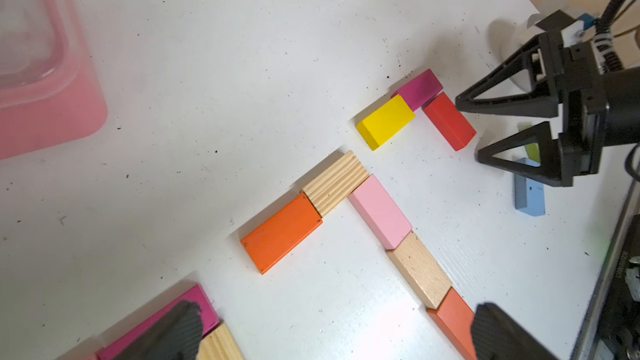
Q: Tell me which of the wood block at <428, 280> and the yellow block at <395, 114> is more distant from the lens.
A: That's the yellow block.
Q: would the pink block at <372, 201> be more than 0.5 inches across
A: yes
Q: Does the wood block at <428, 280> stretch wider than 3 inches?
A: no
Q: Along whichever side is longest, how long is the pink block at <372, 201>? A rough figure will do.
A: Best guess, 2 inches.
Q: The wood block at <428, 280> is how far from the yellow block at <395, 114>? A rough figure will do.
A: About 6 inches apart.
